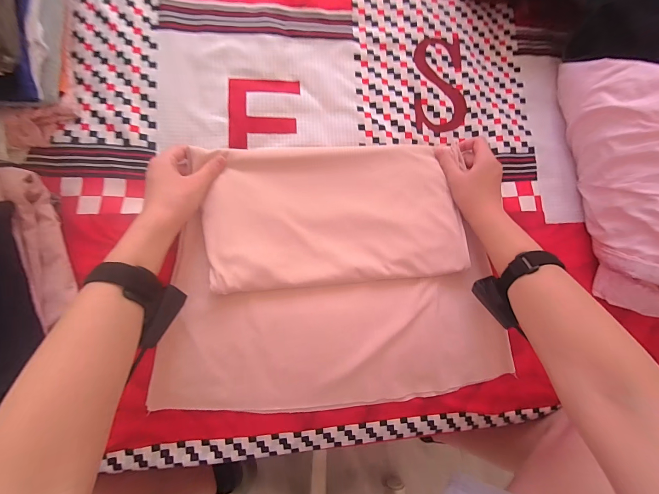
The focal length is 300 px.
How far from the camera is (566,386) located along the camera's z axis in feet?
0.926

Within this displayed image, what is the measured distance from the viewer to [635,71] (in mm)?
411

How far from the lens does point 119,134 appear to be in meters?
0.419

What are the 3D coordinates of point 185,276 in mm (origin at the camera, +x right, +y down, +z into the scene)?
(-189, 38, 399)

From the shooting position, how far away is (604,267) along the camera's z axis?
461 millimetres

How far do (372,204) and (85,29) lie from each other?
480mm

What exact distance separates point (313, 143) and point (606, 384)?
42.5cm

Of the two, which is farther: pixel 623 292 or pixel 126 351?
pixel 623 292

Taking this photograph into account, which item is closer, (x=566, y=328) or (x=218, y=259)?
(x=566, y=328)

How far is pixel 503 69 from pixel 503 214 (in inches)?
11.78

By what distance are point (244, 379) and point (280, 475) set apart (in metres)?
0.610

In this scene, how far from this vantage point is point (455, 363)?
0.443 metres

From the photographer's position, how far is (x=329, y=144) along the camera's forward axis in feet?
1.515

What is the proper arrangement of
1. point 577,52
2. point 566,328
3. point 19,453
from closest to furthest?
point 19,453 → point 566,328 → point 577,52

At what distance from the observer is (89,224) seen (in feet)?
1.298

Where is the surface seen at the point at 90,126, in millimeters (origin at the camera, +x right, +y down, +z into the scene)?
(-328, -166, 416)

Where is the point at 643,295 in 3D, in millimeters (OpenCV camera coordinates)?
(451, 70, 434)

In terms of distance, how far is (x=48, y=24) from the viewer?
1.283ft

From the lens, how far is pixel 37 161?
1.333ft

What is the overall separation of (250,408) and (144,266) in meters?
0.243

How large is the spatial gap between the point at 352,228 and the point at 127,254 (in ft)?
0.874

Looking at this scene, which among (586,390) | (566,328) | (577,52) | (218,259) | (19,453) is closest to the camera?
(19,453)

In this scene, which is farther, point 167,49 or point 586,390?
point 167,49
